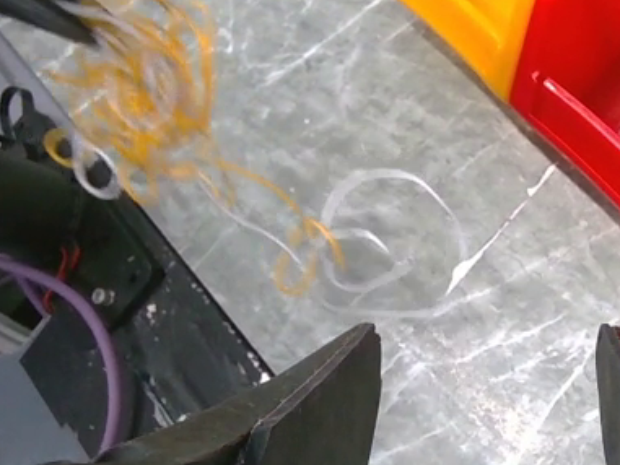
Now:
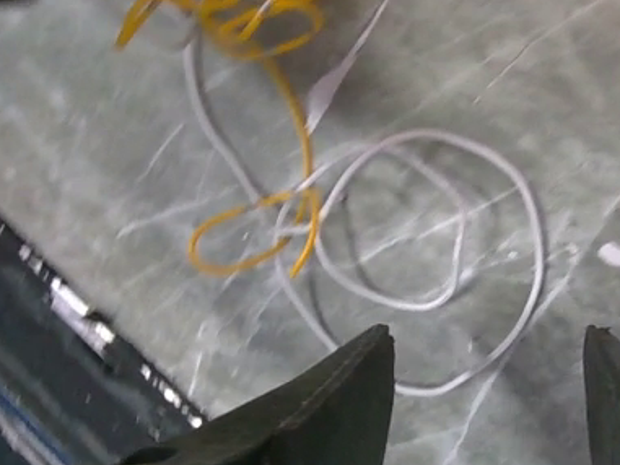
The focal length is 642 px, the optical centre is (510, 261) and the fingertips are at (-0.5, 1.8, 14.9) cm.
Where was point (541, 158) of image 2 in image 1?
[572, 303]
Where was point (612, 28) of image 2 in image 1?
[609, 245]
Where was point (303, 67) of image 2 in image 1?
[454, 256]
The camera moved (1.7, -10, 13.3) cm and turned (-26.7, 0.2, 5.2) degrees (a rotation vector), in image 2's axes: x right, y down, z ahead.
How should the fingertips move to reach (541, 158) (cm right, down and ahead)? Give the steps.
Match in image 1: (572, 303)
Lens distortion: small
Without the rotation = (572, 303) rotated by (26.7, -0.2, -5.2) degrees = (564, -17)
Shift in y = -17 - 158 = -175 px
Pixels from centre = -17 - 261 = -278 px
Depth = (focal length * move down - pixels from centre * move ahead) / shift = (642 * (-10) - (-278) * 13.3) / (-175) = (-6420 - (-3697.4)) / (-175) = -2722.6 / (-175) = 15.6 cm
Right of the camera = (x - centre x) * depth / focal length = (541 - 510) * 15.6 / 642 = 0.8 cm
Down from the camera = (y - centre y) * depth / focal length = (158 - 261) * 15.6 / 642 = -2.5 cm
Offset = (right, down, depth) - fingertips = (0.8, -2.5, 15.6) - (-0.5, 1.8, 14.9) = (1.3, -4.3, 0.7) cm
Between the fingers? no
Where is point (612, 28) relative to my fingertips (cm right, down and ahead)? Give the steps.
Match in image 1: (609, 245)
Lens distortion: small
Without the rotation = (609, 245) rotated by (26.7, -0.2, -5.2) degrees = (603, -92)
Shift in y = -92 - 28 = -120 px
Pixels from centre = -92 - 261 = -353 px
Depth = (focal length * move down - pixels from centre * move ahead) / shift = (642 * (-10) - (-353) * 13.3) / (-120) = (-6420 - (-4694.9)) / (-120) = -1725.1 / (-120) = 14.4 cm
Right of the camera = (x - centre x) * depth / focal length = (612 - 510) * 14.4 / 642 = 2.3 cm
Down from the camera = (y - centre y) * depth / focal length = (28 - 261) * 14.4 / 642 = -5.2 cm
Offset = (right, down, depth) - fingertips = (2.3, -5.2, 14.4) - (-0.5, 1.8, 14.9) = (2.8, -7.0, -0.5) cm
Between the fingers? no
